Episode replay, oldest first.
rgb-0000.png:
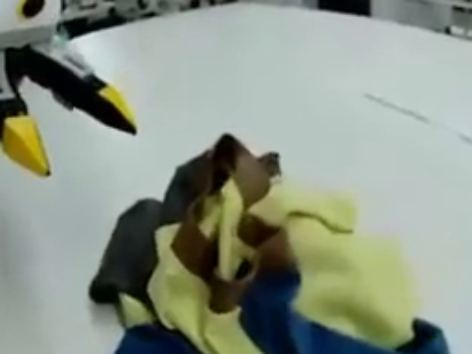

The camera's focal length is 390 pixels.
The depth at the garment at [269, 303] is 20 cm.
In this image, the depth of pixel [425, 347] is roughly 17 cm.
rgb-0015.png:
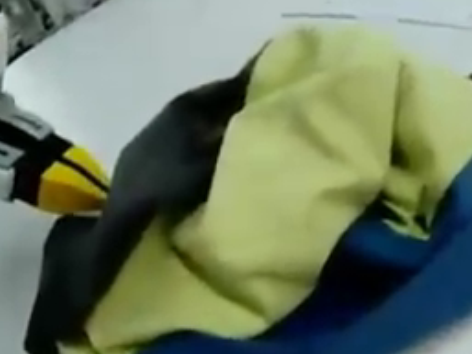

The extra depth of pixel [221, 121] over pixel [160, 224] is 7 cm.
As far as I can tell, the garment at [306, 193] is 15 cm from the camera.
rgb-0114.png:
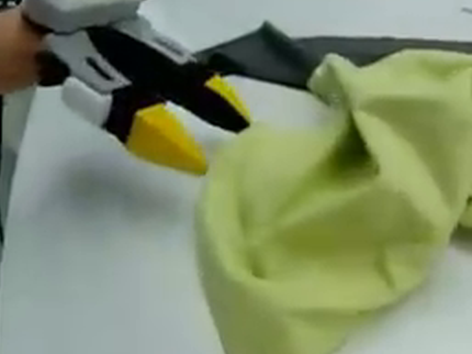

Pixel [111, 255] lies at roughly 21 cm from the camera.
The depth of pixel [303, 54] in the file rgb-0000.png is 81 cm.
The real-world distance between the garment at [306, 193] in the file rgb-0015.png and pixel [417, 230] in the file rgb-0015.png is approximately 5 cm.
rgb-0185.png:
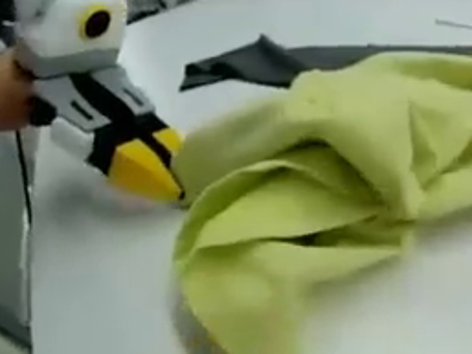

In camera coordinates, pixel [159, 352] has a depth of 15 cm.
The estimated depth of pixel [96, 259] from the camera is 22 cm.
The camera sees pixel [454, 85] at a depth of 29 cm.
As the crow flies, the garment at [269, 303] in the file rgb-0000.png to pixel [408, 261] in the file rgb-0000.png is 12 cm.
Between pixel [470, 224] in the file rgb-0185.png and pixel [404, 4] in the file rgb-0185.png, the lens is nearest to pixel [470, 224] in the file rgb-0185.png.
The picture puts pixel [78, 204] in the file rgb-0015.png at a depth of 23 cm.
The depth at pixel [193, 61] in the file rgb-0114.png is 26 cm.
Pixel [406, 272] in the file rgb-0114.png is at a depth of 13 cm.
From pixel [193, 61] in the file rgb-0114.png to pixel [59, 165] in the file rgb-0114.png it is 18 cm.
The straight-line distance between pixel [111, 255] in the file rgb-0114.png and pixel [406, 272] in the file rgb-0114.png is 16 cm.
